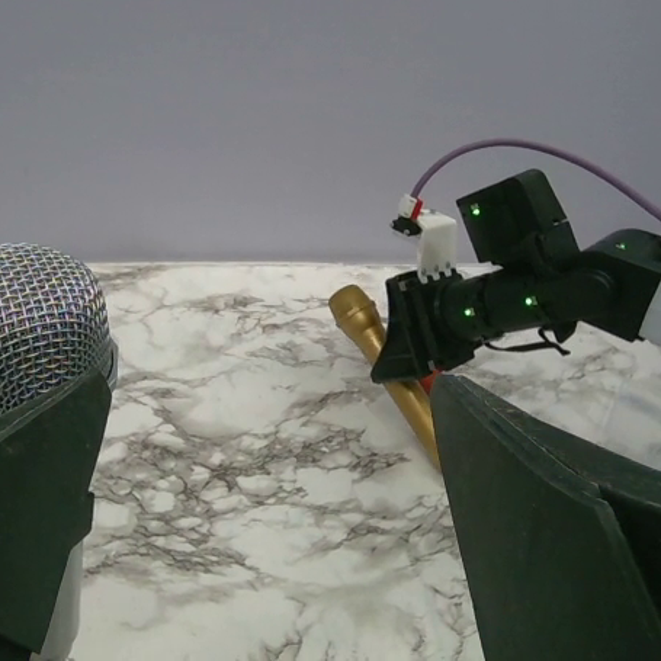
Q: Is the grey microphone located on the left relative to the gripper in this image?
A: Yes
